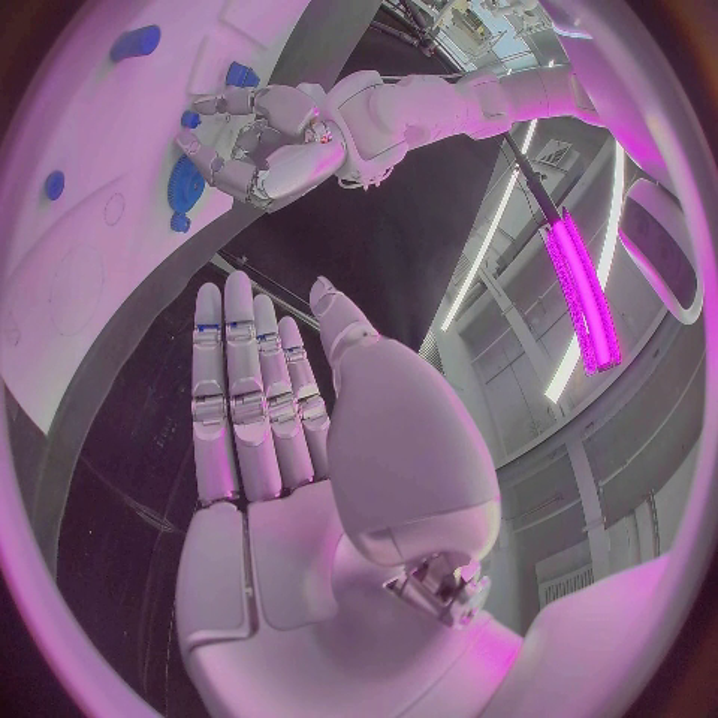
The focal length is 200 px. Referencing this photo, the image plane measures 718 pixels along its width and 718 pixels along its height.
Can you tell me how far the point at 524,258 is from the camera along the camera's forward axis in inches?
82.35

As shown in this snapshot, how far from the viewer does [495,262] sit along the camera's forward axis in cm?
254.9

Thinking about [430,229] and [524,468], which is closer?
[430,229]

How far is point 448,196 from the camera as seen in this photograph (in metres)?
0.92

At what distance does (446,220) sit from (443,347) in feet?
4.72

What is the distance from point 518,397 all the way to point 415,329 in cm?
192.6

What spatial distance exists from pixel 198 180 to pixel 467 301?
10.956 feet

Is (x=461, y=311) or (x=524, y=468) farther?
(x=461, y=311)

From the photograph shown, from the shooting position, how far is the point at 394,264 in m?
1.08

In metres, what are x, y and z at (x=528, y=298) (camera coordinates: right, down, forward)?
(2.322, -0.625, 1.984)

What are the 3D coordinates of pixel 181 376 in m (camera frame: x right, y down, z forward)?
(-0.625, 0.054, 0.585)

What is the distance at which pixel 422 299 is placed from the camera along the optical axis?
1179mm

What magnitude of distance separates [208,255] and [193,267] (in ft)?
0.16

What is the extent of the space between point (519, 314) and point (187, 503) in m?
2.78

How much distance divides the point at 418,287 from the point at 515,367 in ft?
6.70

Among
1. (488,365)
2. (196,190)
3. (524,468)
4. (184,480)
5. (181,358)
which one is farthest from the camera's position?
(488,365)

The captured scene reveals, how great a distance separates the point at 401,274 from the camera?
1.11 metres

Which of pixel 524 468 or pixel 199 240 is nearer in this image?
pixel 199 240

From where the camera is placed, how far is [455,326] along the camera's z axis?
9.650 feet

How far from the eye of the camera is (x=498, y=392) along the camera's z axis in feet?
7.44

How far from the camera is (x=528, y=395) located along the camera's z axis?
187.8 cm

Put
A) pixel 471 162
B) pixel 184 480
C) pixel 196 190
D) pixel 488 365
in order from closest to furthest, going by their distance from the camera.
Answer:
pixel 196 190 → pixel 184 480 → pixel 471 162 → pixel 488 365

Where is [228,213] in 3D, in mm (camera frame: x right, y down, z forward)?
(-235, -222, 304)
